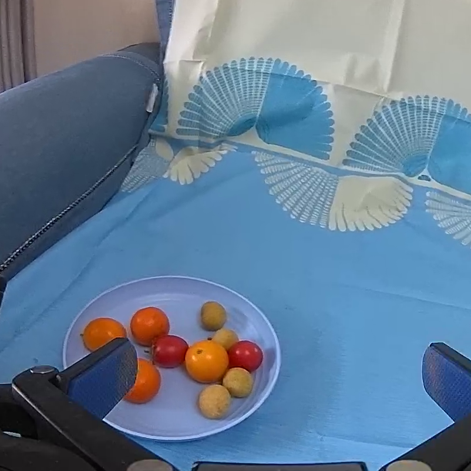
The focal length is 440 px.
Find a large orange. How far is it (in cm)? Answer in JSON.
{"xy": [208, 362], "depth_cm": 35.8}
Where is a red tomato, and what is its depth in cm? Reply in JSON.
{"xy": [244, 354], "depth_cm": 37.5}
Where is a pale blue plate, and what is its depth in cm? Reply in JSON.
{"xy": [168, 417], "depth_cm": 32.9}
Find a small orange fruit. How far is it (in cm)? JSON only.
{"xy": [149, 322], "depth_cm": 37.8}
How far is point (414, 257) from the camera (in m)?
0.573
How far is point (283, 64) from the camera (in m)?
0.676
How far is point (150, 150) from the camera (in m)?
0.714
